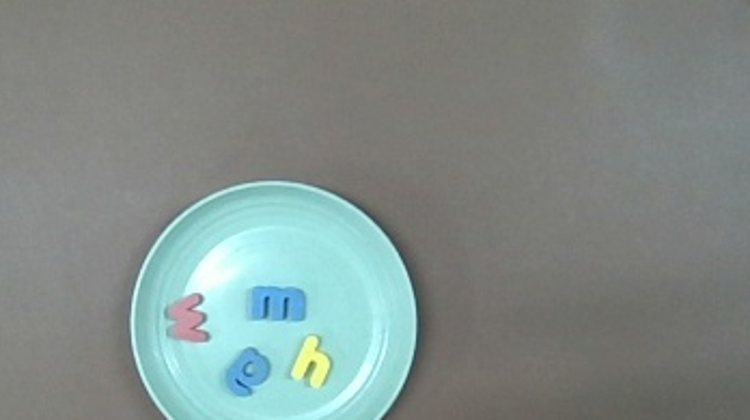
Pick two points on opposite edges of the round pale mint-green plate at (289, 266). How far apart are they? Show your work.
True span ≈ 19.9 cm
Edge pixels: (132, 323), (414, 323)
Apparent span = 414 − 132 = 282 px
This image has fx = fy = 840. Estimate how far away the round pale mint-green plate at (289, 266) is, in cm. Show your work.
Depth = focal length × true span / apparent span = 840 × 19.9 / 282 = 59.3 cm
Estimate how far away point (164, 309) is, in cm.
60.2
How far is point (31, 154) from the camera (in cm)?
60.3
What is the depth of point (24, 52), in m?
0.596
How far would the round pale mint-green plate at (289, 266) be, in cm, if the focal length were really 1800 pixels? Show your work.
Depth = focal length × true span / apparent span = 1800 × 19.9 / 282 = 127.0 cm
